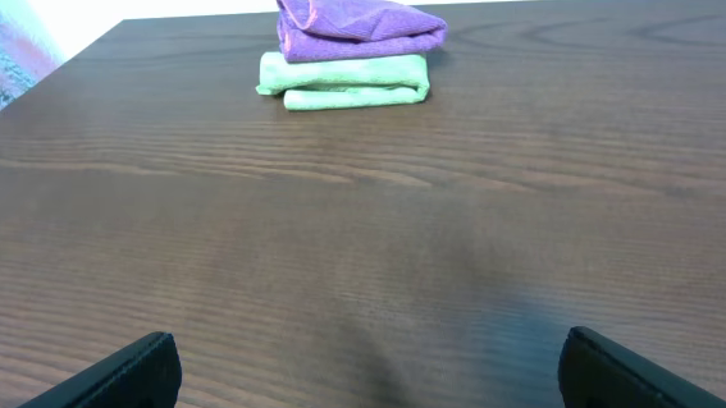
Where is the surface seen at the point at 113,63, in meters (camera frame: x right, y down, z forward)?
(-0.332, -0.187, 0.546)

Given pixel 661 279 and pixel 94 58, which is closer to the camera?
pixel 661 279

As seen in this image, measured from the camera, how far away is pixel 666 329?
0.722 feet

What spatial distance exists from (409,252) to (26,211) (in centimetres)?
32.9

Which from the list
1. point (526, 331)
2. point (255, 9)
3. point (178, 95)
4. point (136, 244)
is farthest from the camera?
point (255, 9)

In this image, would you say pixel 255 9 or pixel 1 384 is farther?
pixel 255 9

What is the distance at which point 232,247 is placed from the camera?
29.6 cm

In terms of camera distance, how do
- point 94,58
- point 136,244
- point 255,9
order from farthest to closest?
point 255,9
point 94,58
point 136,244

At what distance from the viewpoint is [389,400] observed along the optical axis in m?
0.212

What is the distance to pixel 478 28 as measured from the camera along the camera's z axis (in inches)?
19.20

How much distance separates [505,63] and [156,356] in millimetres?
425

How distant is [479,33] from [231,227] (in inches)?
14.06

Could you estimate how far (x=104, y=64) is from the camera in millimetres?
546

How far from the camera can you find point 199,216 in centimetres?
32.1

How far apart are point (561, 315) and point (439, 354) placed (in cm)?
7.3

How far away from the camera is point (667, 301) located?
0.231 m

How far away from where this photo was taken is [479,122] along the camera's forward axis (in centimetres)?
36.2

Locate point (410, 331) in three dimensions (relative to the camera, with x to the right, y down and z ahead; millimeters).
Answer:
(27, 73, 237)

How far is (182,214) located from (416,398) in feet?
0.734

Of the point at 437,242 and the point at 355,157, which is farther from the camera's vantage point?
the point at 355,157

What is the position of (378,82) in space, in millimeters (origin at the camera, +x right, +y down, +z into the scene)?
(14, -113, 385)

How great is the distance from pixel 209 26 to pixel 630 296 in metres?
0.605

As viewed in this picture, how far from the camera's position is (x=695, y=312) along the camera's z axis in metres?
0.225
